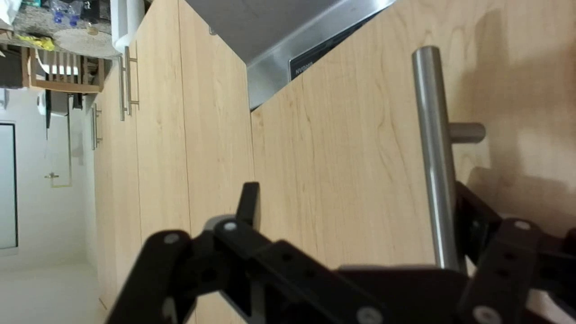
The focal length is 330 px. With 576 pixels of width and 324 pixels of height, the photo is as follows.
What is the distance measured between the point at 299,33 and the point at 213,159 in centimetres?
27.0

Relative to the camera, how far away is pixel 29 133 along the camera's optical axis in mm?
4348

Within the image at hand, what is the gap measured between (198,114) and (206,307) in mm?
353

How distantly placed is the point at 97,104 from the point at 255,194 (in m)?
1.734

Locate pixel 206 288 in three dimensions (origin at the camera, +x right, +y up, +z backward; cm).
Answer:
(-2.9, -4.3, -11.4)

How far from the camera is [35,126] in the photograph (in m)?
4.388

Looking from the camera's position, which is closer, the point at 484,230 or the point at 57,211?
the point at 484,230

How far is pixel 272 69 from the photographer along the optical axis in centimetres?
42.2

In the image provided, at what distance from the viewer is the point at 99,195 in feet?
5.274

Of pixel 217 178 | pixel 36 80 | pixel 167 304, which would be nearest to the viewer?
pixel 167 304

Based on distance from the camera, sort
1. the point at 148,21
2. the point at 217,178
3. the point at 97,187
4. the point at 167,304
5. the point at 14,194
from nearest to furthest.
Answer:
the point at 167,304 < the point at 217,178 < the point at 148,21 < the point at 97,187 < the point at 14,194

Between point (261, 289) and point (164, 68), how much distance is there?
2.562 feet

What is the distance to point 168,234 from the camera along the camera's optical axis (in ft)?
0.348

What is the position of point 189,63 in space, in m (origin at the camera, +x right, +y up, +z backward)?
(-0.197, 0.195, -0.649)

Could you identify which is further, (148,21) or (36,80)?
(36,80)

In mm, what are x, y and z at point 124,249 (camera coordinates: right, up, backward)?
(-577, -306, -1154)

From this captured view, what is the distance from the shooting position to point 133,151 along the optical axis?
1.033m

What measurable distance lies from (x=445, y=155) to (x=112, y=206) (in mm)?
1458

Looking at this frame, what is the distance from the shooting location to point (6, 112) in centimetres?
428.6

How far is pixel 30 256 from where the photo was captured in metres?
4.190

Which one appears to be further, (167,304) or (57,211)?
(57,211)

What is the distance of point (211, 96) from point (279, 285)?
0.525 m

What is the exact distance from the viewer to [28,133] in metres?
4.348
